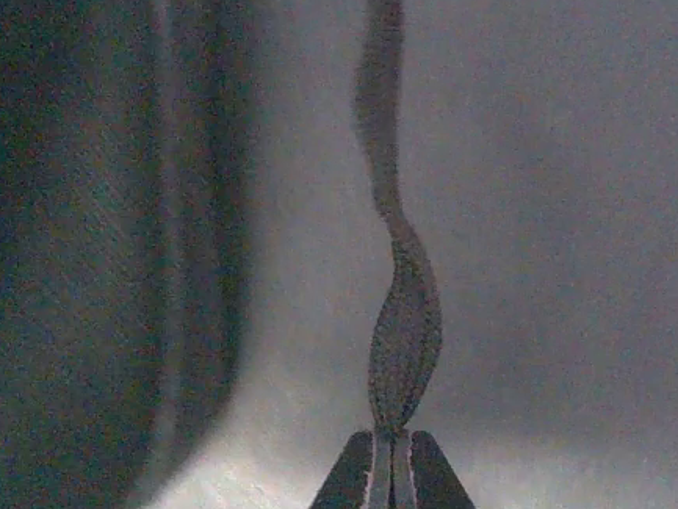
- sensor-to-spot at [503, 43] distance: 128 millimeters.
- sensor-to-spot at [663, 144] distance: 127 millimeters.
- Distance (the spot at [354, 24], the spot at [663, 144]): 71 millimeters.
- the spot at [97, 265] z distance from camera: 140 millimeters.
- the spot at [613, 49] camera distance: 126 millimeters.
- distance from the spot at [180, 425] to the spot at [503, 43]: 111 millimeters.
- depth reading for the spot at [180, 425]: 142 millimeters.
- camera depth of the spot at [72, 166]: 139 millimeters.
